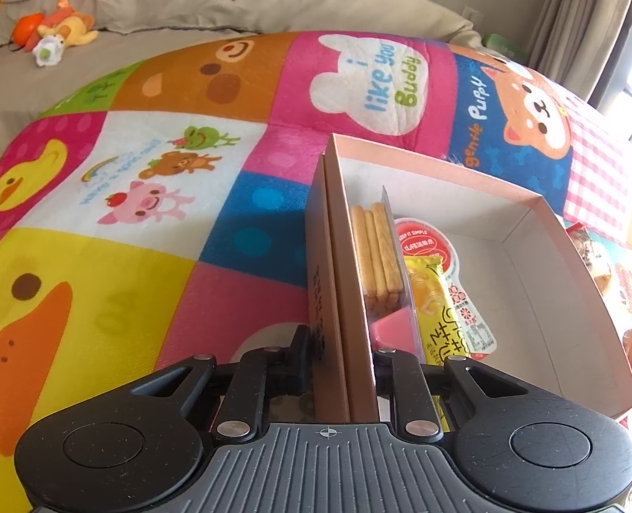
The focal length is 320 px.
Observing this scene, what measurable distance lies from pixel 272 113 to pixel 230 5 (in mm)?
778

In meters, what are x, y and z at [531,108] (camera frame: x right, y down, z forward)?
(0.286, -0.201, 0.322)

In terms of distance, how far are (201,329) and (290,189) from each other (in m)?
0.130

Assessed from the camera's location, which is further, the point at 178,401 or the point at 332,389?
the point at 332,389

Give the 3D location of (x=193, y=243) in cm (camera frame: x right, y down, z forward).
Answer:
(-7.8, -0.9, 19.2)

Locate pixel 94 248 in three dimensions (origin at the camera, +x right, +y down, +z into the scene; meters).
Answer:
(-0.146, -0.005, 0.174)

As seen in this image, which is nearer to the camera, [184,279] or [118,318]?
[118,318]

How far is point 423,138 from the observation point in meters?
0.323

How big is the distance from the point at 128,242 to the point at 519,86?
1.593 ft

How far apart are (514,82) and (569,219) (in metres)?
0.210

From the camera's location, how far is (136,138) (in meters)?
0.291

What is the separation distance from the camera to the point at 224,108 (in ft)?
0.997

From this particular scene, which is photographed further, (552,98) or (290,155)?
(552,98)

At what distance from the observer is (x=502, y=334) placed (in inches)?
7.57

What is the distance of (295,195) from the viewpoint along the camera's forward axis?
9.41 inches

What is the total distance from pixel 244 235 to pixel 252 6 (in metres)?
0.924

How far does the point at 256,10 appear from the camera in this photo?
741mm

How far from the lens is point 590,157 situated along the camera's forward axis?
32.7 centimetres

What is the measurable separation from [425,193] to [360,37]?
25.4 cm

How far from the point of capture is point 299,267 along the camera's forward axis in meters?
0.198

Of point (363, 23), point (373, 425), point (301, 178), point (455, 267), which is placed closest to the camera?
point (373, 425)

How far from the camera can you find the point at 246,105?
307 mm

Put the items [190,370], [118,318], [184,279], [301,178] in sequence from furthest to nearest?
1. [301,178]
2. [184,279]
3. [118,318]
4. [190,370]
